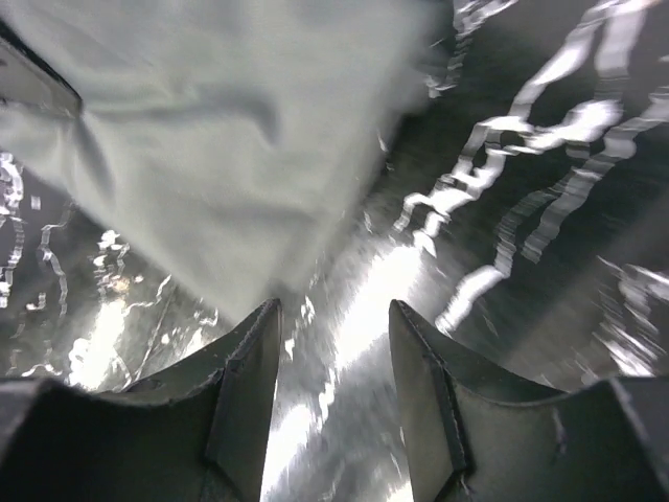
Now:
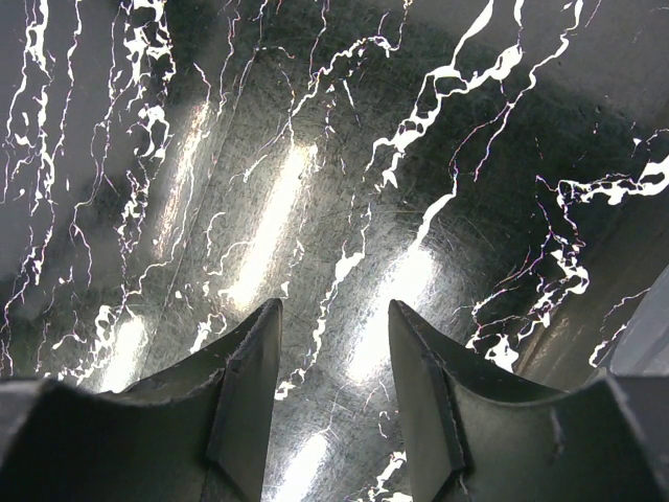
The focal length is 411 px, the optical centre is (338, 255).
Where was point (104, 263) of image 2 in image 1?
[79, 294]
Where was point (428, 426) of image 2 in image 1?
on the gripper
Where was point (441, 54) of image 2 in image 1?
[501, 104]
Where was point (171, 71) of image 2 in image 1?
hidden
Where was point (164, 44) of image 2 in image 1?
hidden
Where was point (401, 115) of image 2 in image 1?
[443, 172]
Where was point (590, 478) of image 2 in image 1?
on the gripper
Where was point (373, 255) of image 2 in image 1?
hidden
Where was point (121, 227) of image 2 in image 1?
[100, 258]
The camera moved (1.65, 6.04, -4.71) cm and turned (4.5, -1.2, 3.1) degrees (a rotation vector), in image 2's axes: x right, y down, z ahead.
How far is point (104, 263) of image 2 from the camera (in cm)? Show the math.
In image 1: (79, 294)
Lens distortion: small
With the camera's turn undone = (79, 294) rotated by (-4.5, 1.2, -3.1) degrees = (91, 340)
Parallax in y = 340 − 263 = 77 px
Pixels from centre = 340 − 255 = 85 px
Depth = (focal length × move down − pixels from centre × move ahead) / parallax = (411 × 6.04 − 85 × (-4.71)) / 77 = (2482.44 − (-400.35)) / 77 = 2882.79 / 77 = 37.4 cm
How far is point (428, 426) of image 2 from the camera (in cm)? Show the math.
In image 1: it moves with the camera, so can't triangulate
Estimated depth ≈ 8.7 cm
